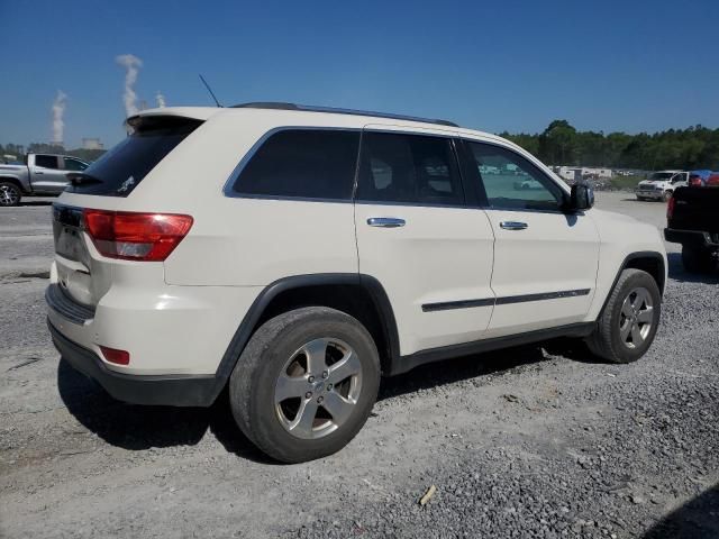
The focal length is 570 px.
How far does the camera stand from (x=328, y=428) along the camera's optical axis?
3.07 metres

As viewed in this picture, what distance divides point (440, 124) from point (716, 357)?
322cm

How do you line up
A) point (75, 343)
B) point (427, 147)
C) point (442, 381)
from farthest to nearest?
point (442, 381) > point (427, 147) > point (75, 343)

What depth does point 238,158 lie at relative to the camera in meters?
2.83

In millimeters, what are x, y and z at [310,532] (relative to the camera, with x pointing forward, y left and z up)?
(2455, 210, -1135)

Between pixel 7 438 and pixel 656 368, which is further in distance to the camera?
pixel 656 368

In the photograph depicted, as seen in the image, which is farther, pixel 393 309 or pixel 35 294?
pixel 35 294

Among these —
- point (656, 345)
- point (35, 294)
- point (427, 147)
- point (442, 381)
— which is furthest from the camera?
point (35, 294)

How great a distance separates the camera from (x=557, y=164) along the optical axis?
252 feet

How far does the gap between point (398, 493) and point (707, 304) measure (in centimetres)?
572

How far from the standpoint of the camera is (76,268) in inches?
115

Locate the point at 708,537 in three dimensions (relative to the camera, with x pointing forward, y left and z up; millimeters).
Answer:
(2479, -1517, -1165)

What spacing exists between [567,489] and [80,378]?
3249mm

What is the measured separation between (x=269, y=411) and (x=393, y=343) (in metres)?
0.84

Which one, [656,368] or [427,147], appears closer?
[427,147]

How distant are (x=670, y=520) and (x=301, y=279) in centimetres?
205

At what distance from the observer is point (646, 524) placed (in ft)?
8.37

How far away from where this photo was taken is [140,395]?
2645mm

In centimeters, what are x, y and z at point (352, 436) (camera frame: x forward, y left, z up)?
(317, 4, -93)

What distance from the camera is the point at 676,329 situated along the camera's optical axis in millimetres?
5766

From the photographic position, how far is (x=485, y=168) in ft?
12.6

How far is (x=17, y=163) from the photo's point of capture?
62.0 feet

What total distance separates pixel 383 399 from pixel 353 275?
1250 millimetres
